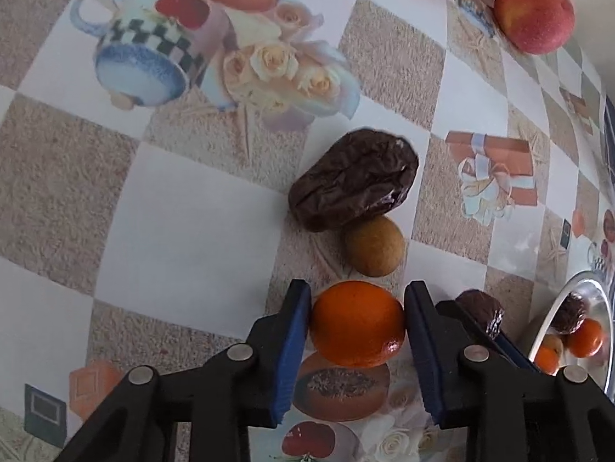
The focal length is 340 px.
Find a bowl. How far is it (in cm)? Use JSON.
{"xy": [587, 285], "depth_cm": 23.1}
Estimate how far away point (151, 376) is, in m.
0.062
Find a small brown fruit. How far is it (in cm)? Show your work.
Location: (373, 243)
Edges: (347, 256), (404, 239)
Size in the image = sqrt((404 - 347)**2 + (256 - 239)**2) = 59 px
Actual size ~ 2.4 cm
Distance from the camera = focal length * actual size / size in the image = 340 * 2.4 / 59 = 13.8 cm
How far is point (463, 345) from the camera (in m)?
0.083
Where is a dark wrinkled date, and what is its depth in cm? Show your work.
Location: (364, 176)
Edges: (297, 220), (409, 145)
Size in the image = sqrt((409 - 297)**2 + (220 - 145)**2) = 135 px
Actual size ~ 5.3 cm
Distance from the camera = focal length * actual size / size in the image = 340 * 5.3 / 135 = 13.3 cm
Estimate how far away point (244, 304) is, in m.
0.121
